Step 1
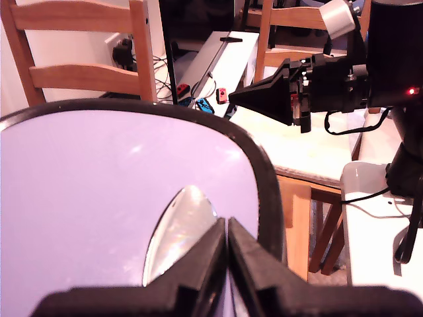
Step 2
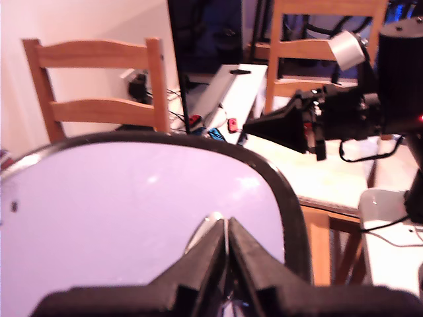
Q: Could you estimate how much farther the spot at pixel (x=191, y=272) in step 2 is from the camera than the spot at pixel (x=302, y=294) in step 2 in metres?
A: 0.031 m
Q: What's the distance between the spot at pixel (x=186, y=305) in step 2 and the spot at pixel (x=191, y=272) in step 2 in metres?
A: 0.023 m
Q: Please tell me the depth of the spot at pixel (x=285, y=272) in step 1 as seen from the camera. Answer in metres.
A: 0.083 m
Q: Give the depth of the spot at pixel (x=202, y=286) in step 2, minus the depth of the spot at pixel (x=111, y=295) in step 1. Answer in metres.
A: 0.022 m
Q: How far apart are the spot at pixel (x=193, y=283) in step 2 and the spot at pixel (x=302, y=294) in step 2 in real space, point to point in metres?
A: 0.034 m
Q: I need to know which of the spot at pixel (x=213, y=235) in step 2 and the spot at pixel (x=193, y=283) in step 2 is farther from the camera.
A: the spot at pixel (x=213, y=235) in step 2
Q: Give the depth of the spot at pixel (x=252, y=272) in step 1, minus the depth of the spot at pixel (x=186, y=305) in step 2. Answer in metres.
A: 0.021 m
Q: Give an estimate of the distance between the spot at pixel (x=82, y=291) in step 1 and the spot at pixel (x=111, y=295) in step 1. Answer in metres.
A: 0.005 m
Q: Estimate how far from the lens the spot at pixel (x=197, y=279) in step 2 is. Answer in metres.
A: 0.082 m
